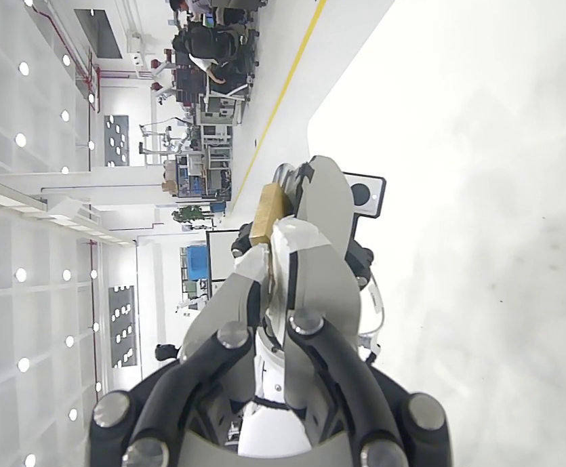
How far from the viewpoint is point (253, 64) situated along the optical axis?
15.062 ft

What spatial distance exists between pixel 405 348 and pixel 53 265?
605.5 cm

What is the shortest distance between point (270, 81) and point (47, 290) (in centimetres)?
460.8

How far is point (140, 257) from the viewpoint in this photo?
20.653 feet

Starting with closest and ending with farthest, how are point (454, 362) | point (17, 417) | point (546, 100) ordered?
point (546, 100), point (454, 362), point (17, 417)

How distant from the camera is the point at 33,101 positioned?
4.698m

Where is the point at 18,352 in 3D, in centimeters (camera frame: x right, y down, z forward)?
(-361.0, 162.1, 409.4)

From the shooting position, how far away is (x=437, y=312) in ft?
1.327

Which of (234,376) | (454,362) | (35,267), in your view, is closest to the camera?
(234,376)

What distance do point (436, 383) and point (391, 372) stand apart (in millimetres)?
113

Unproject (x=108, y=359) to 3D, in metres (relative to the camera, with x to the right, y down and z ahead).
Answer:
(-3.364, 2.444, 6.060)

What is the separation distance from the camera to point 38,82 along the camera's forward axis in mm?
4743

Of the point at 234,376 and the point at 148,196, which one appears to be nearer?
the point at 234,376

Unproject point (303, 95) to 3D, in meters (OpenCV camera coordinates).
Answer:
(0.210, -1.222, 2.873)

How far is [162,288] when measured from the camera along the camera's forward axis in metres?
6.253

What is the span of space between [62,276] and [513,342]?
253.47 inches

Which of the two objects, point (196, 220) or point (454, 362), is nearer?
point (454, 362)

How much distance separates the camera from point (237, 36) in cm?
435.7

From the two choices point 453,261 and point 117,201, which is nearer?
point 453,261

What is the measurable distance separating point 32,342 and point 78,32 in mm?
5522

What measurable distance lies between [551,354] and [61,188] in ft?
18.797

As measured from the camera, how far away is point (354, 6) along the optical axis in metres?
1.950

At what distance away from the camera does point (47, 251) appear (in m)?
4.975
